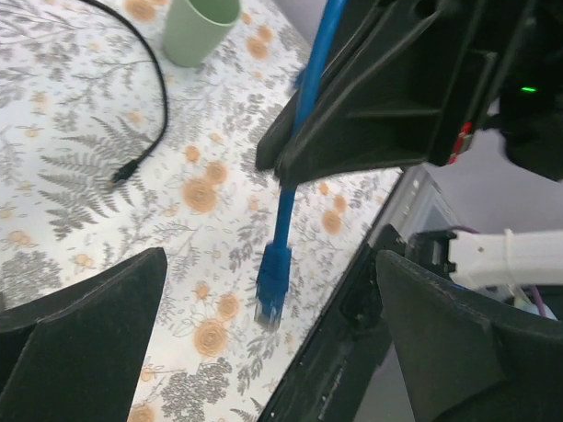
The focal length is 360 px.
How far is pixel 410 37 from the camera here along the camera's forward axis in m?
0.13

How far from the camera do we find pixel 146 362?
14.43 inches

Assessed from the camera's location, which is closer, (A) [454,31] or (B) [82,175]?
(A) [454,31]

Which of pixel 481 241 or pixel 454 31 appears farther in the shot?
pixel 481 241

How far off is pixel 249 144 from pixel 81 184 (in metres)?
0.23

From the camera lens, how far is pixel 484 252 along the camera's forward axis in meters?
0.44

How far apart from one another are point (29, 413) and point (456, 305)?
0.10m

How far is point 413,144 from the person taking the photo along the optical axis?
16.6 cm

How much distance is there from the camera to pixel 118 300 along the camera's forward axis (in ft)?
0.34

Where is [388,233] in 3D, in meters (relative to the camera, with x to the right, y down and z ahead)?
(0.188, 0.040, 0.636)

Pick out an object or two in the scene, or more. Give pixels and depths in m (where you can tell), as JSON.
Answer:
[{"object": "blue cable", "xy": [310, 73]}, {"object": "plug", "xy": [272, 288], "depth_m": 0.156}]

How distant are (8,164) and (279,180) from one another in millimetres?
342

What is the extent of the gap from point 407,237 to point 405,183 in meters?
0.11

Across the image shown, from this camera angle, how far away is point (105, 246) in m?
0.37

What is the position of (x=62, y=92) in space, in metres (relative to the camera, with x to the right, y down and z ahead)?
(-0.241, -0.131, 0.389)

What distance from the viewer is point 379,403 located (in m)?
0.53

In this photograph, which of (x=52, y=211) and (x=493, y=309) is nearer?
(x=493, y=309)

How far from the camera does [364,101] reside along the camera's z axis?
0.463ft
